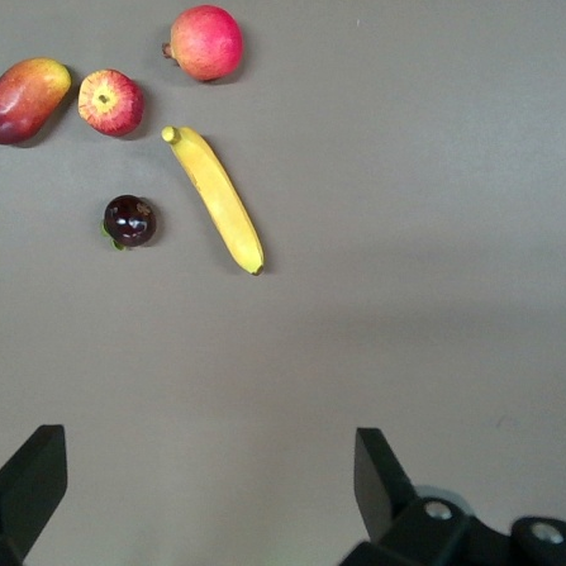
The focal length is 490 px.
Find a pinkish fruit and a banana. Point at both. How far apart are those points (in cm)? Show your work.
Pinkish fruit: at (204, 46), depth ≈ 50.9 cm
Banana: at (193, 151), depth ≈ 53.6 cm
Offset in the image plane ≈ 10.5 cm
Depth offset = 53.6 - 50.9 = 2.7 cm
Straight-line distance = sqrt(offset in the image plane^2 + depth offset^2) = sqrt(10.5^2 + 2.7^2) = 10.8 cm
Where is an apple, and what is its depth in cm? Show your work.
Location: (112, 98)
Edge pixels: (111, 69), (111, 134)
Span in the image = 134 - 69 = 65 px
Physical span ≈ 6.9 cm
Depth = focal length * physical span / span in the image = 490 * 6.9 / 65 = 52.0 cm
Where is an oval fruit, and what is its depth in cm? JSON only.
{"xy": [22, 100], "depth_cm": 53.8}
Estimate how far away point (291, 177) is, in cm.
59.5
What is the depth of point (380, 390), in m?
0.629
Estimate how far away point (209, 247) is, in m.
0.610
